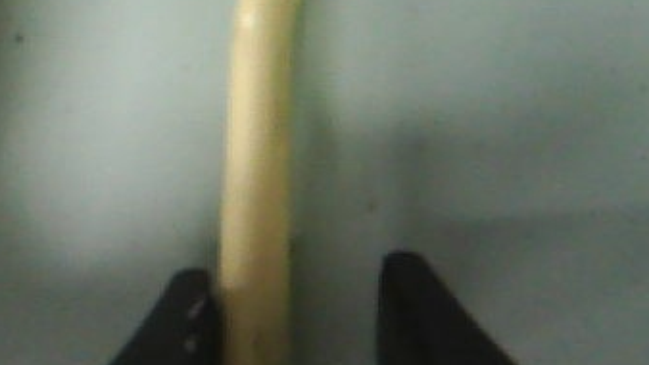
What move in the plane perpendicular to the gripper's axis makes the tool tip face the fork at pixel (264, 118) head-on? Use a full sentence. The end effector points straight at the fork at pixel (264, 118) after shifting 0.6 cm to the left and 2.6 cm up.
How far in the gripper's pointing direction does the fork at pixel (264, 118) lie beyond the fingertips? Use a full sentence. For the fingertips to be even with the fork at pixel (264, 118), the arm must advance 0.6 cm.
